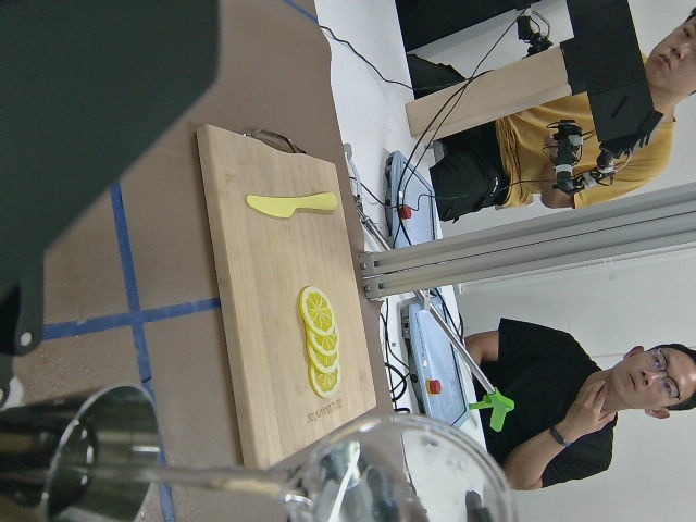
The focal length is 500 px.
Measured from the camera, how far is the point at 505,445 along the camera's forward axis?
156.2 centimetres

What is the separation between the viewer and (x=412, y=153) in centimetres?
119.0

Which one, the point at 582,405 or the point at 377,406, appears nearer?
the point at 377,406

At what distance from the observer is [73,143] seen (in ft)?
0.217

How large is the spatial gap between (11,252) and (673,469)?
2.750 meters

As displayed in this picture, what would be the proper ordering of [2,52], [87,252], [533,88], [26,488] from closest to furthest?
[2,52], [26,488], [87,252], [533,88]

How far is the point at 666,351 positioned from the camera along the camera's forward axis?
4.581 ft

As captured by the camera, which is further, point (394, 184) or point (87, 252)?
point (394, 184)

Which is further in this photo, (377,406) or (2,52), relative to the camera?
(377,406)

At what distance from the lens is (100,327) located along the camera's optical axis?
36.6cm

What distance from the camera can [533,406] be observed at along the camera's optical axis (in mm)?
1530

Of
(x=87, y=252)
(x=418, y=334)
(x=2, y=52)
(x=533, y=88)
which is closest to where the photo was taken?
(x=2, y=52)

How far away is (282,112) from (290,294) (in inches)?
9.47

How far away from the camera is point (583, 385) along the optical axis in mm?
1505

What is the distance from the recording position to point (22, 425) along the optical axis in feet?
0.436

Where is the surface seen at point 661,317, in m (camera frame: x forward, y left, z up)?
(2.208, -1.375, -0.254)

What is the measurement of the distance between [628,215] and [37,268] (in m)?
0.566

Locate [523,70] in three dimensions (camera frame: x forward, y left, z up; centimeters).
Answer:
(120.2, -41.7, 45.3)

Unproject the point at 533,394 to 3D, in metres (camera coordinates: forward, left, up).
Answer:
(1.534, -0.562, -0.412)

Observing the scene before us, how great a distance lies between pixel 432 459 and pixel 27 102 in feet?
0.508

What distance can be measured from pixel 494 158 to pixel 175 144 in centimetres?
132.4

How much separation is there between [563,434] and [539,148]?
86.7cm

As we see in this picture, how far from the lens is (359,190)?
3.237 ft
